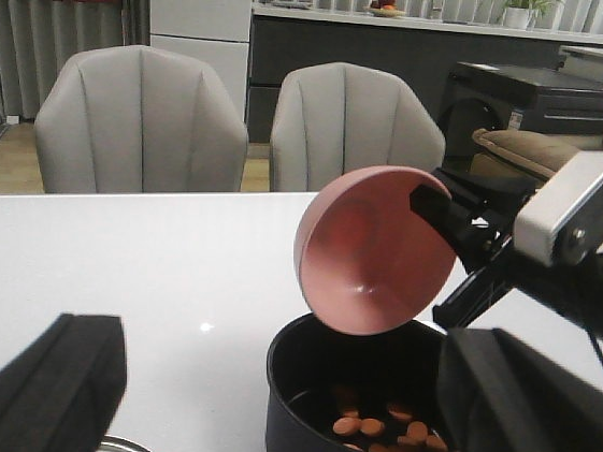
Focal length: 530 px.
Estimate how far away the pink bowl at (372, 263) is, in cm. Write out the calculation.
True size ≈ 12.7 cm
Edge pixels: (365, 168), (382, 331)
Size in pixels = √((382 − 365)² + (331 − 168)²) = 164 px
Depth = focal length × true size / size in pixels = 530 × 12.7 / 164 = 41.0 cm
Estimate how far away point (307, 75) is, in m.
1.392
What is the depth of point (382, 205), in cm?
41.0
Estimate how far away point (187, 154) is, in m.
1.348
